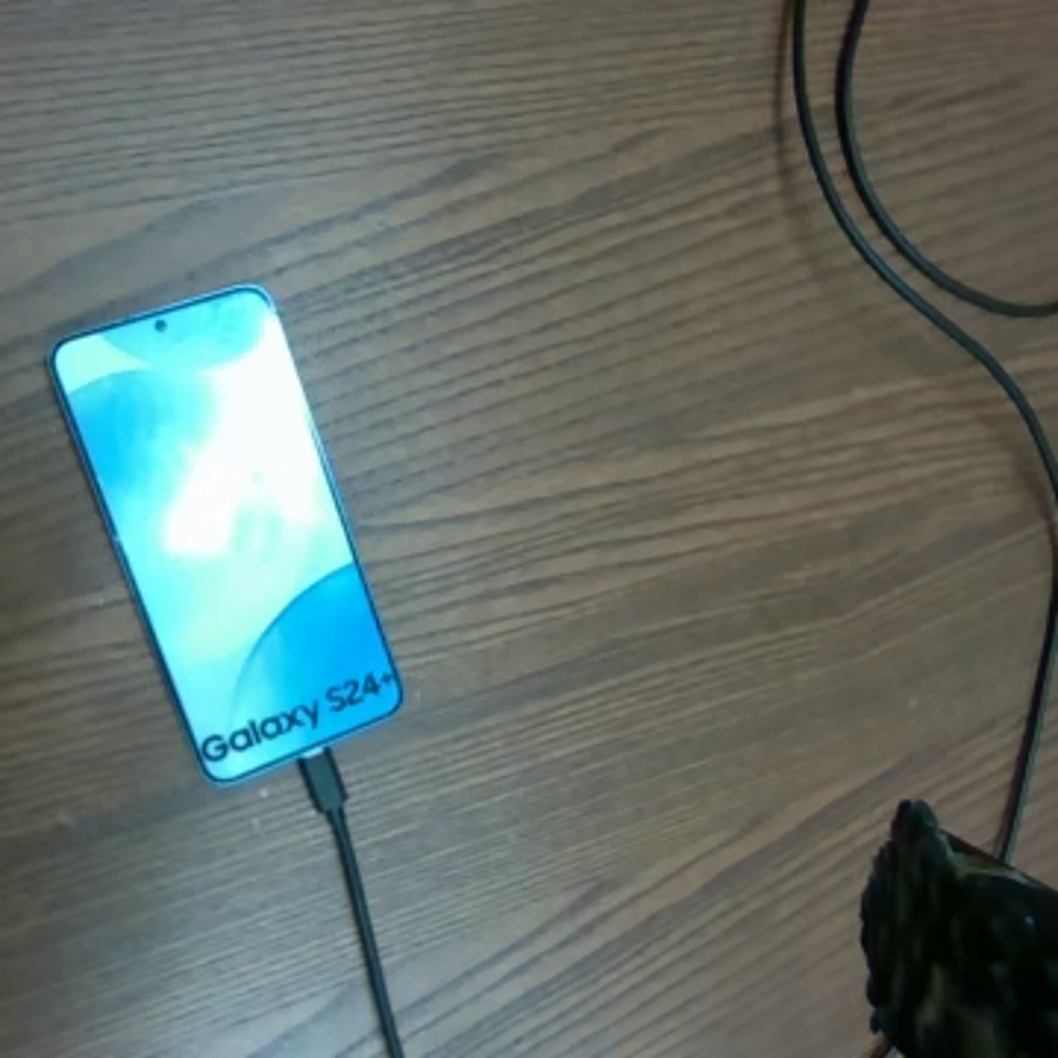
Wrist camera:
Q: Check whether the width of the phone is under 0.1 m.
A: Yes.
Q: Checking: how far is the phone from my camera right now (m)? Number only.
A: 0.313
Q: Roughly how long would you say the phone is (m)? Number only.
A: 0.156
